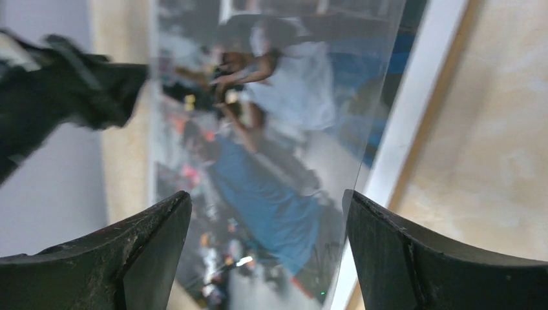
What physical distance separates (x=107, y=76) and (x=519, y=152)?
320mm

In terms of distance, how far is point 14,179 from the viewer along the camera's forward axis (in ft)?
1.519

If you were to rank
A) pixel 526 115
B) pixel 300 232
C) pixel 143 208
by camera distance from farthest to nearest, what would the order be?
pixel 143 208 → pixel 300 232 → pixel 526 115

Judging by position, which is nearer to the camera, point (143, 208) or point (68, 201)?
point (143, 208)

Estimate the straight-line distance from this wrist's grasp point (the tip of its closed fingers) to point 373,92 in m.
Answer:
0.090

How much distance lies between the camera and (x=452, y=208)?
15.6cm

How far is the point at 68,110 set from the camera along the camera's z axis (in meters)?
0.250

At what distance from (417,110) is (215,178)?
0.198 metres

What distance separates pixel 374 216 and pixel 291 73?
0.431ft

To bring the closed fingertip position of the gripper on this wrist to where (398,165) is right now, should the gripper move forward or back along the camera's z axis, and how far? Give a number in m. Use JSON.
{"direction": "forward", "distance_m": 0.021}

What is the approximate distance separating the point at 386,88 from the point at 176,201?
0.132 m

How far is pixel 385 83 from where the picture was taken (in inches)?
6.48

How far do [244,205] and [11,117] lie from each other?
202 millimetres

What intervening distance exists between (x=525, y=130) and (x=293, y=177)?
141 millimetres

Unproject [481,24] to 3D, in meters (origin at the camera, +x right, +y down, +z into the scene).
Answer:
(0.099, -0.064, 0.133)

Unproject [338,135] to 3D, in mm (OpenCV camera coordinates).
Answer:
(43, -14, 190)

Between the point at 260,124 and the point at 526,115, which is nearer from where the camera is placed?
the point at 526,115

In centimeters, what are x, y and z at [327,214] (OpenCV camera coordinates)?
(3.9, 4.3, 20.8)

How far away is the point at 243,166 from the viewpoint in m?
0.256

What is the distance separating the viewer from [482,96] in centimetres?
13.8

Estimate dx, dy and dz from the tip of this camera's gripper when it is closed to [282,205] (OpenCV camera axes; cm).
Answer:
(1.1, 2.1, 8.7)

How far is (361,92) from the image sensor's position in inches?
6.86

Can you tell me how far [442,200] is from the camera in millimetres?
159

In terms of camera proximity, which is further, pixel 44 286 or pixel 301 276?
pixel 301 276

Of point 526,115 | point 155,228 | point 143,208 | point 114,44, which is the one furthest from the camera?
point 143,208

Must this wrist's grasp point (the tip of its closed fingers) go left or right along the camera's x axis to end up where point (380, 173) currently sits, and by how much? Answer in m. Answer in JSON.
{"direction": "right", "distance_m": 0.072}

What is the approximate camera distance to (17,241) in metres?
0.498
